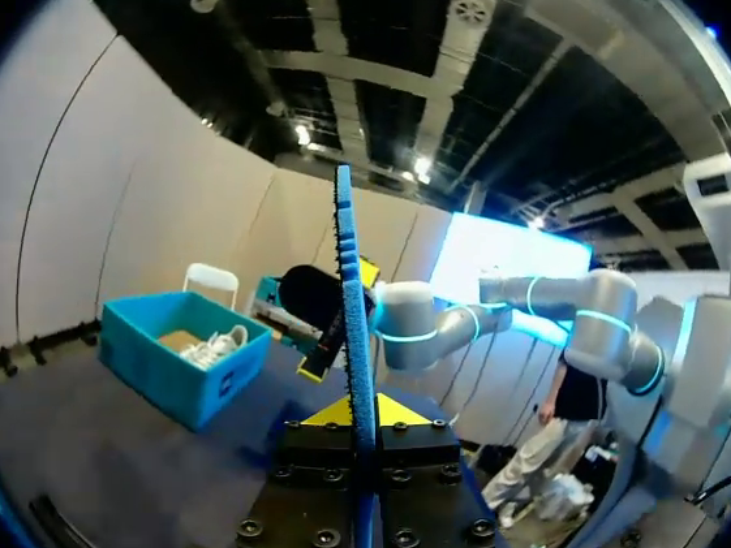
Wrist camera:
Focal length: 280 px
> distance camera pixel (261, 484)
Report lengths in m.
roughly 0.33 metres
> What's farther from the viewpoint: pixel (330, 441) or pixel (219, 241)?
pixel (219, 241)
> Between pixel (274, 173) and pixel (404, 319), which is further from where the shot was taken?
pixel (274, 173)
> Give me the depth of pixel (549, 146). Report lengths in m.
roughly 3.65 metres
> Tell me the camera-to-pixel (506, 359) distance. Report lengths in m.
roughly 2.05 metres
